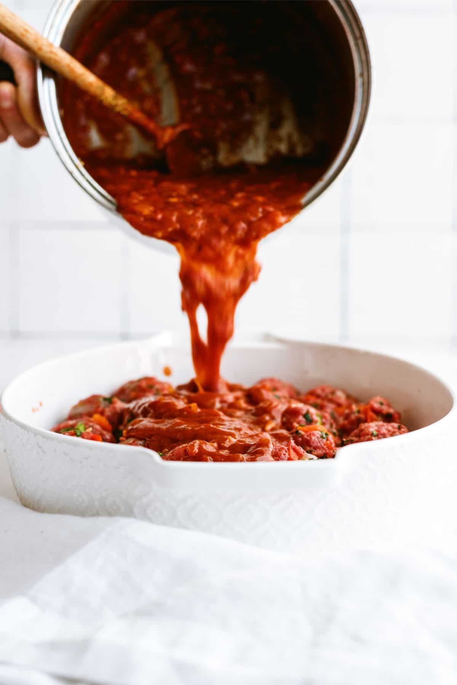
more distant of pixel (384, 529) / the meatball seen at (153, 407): meatball seen at (153, 407)
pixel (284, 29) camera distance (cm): 74.9
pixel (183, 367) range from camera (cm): 84.6
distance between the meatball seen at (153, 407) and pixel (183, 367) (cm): 13.6
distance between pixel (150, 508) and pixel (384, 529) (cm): 12.0
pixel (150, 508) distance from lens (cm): 55.4
